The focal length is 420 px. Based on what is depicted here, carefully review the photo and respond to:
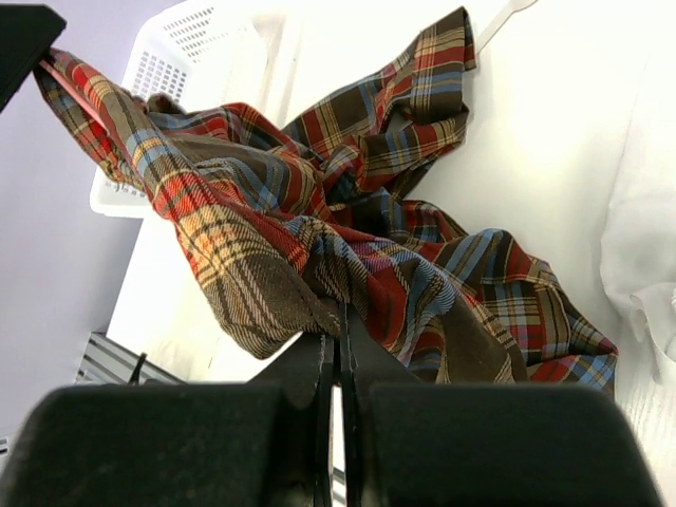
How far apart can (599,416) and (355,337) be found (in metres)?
0.08

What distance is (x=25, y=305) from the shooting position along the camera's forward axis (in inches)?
26.58

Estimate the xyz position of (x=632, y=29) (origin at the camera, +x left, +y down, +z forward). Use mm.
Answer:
(-277, -219, 391)

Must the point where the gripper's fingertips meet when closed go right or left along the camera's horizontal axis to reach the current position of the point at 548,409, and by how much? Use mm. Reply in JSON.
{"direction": "right", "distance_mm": 18}

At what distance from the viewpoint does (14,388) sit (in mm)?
684

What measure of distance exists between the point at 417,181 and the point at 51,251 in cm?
62.1

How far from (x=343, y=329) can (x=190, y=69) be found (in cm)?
81.0

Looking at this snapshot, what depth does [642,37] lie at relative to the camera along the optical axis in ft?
1.26

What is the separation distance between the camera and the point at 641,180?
0.35m

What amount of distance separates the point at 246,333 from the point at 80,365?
31.92 inches

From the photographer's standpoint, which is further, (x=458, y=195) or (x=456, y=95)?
(x=458, y=195)

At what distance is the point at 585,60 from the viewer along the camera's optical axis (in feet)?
1.33

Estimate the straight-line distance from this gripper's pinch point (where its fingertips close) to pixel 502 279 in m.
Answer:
0.24

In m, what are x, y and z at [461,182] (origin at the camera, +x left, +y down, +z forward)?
(-0.129, -0.082, 0.448)

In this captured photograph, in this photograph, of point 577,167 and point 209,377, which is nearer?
point 577,167

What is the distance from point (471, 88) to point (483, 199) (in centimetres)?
13.7

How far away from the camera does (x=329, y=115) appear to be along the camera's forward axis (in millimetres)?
531

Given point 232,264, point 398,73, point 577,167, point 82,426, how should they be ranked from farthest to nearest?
point 398,73 > point 577,167 > point 232,264 > point 82,426

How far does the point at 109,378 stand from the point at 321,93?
0.59 metres

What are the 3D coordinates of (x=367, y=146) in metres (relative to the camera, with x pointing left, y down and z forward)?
(-0.027, -0.121, 0.448)

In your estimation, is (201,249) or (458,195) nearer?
(201,249)

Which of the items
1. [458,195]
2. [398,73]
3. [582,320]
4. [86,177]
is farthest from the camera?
[86,177]

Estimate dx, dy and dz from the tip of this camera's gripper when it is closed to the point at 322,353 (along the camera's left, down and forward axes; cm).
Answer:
(0.3, 0.3, -5.2)

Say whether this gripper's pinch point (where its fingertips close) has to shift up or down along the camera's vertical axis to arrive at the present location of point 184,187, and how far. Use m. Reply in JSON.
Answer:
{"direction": "up", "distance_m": 0.043}

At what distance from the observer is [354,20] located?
1.945 feet

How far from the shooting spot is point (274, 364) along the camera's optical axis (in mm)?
91

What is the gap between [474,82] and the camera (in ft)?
1.53
